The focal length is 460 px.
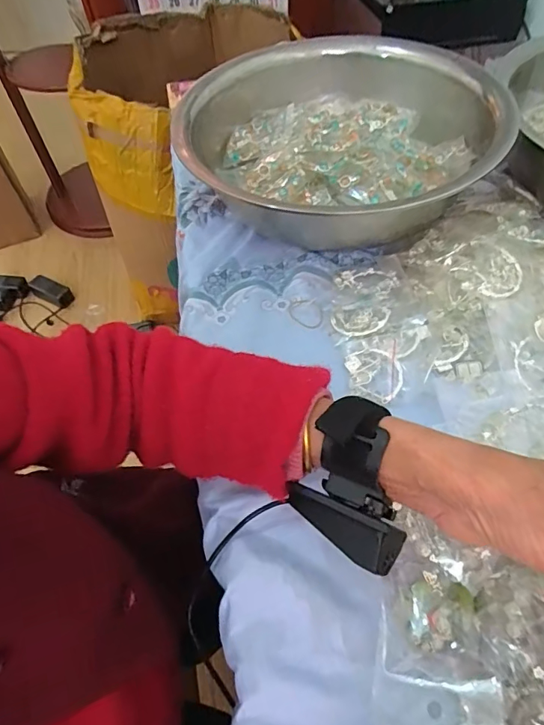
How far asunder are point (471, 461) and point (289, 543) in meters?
0.16

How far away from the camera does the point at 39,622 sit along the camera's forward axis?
0.22m

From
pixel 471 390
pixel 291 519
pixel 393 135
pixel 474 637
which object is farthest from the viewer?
pixel 393 135

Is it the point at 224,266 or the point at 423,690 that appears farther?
the point at 224,266

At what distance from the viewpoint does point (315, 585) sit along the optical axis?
0.978 feet

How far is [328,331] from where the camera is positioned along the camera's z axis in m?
0.43

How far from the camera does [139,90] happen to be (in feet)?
4.09

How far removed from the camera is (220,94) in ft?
1.91

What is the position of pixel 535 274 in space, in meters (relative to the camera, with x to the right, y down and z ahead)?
(0.245, -0.082, 0.415)

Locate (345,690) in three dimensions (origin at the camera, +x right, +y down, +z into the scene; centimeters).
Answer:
(4.3, 19.3, 26.7)

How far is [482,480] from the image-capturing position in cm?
20.8

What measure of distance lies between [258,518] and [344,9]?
1.26 metres

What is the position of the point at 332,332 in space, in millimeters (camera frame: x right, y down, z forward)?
(57, -28, 426)

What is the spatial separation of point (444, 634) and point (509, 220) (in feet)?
1.20

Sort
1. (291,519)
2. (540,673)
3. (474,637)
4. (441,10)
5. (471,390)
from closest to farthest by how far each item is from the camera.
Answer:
(540,673)
(474,637)
(291,519)
(471,390)
(441,10)

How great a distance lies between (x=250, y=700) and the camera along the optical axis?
0.871 feet

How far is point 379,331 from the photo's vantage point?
41.4 centimetres

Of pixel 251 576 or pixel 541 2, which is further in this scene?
pixel 541 2

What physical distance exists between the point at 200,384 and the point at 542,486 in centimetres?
18.5

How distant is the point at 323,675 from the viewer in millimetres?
271

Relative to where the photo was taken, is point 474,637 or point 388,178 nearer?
point 474,637

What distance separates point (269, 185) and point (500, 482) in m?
0.39

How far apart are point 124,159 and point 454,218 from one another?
73.8 cm
